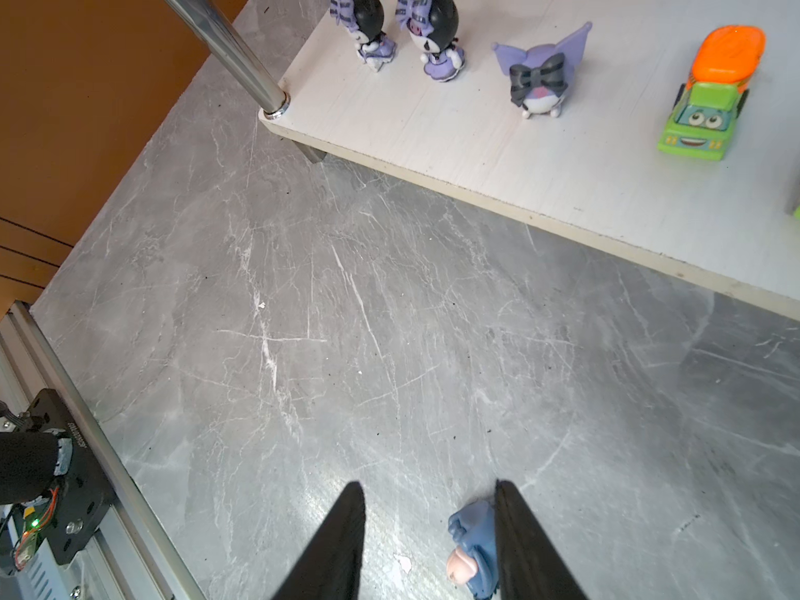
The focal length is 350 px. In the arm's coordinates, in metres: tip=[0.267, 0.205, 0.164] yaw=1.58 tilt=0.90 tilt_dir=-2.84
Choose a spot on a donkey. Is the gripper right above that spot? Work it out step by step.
Donkey: at (472, 553)
Where the gripper would land: (510, 473)
Gap right in the picture ≈ -0.019 m
Gap up in the picture ≈ -0.038 m
Picture right, in the arm's axes = (cos(yaw), sin(yaw)) = (cos(1.58), sin(1.58)) = (-0.009, 1.000)
Picture up, in the arm's axes = (-sin(yaw), cos(yaw)) = (-1.000, -0.009)
Move = gap right × picture right + gap up × picture up = -0.019 × (-0.009, 1.000) + (-0.038) × (-1.000, -0.009) = (0.038, -0.019) m
New position = tip + move = (0.267, 0.205) + (0.038, -0.019) = (0.305, 0.186) m
Length of the move = √(0.038² + (-0.019)²) = 0.042 m
Lined up (within 0.02 m)? 0.042 ≥ 0.02, so no
